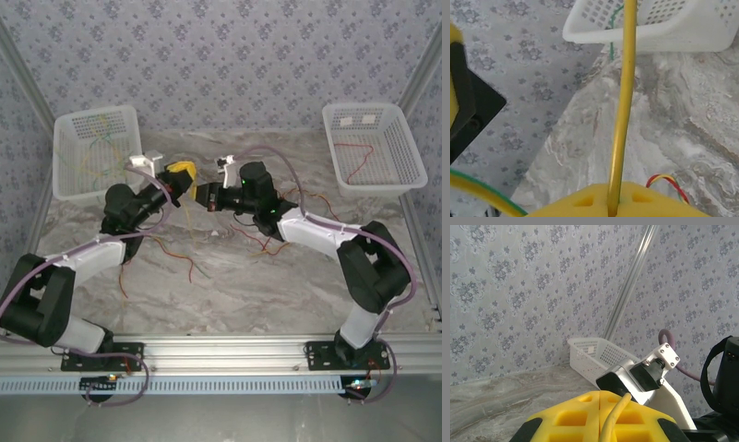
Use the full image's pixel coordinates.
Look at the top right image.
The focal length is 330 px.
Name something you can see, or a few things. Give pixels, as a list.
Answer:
- yellow cable (622,93)

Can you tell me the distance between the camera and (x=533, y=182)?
581 millimetres

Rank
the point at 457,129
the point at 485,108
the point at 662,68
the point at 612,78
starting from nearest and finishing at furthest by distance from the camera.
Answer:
the point at 457,129
the point at 485,108
the point at 662,68
the point at 612,78

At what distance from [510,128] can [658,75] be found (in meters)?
0.34

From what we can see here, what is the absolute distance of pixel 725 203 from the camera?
0.29 meters

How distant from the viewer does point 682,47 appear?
36.9cm

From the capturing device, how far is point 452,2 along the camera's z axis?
0.53 meters

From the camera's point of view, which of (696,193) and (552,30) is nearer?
(696,193)

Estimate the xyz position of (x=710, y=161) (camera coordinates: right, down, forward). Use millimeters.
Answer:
(113, 51, 317)

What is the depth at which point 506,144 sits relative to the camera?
0.66 metres

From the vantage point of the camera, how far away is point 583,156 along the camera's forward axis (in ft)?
1.62

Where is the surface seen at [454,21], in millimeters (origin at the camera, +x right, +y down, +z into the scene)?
(-234, -146, 542)

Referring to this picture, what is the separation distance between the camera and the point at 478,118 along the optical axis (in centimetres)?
13.5

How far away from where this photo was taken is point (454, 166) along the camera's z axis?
630 mm

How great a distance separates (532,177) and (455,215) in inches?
7.80

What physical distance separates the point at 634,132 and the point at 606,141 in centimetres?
5.3

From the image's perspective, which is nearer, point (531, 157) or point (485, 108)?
point (485, 108)
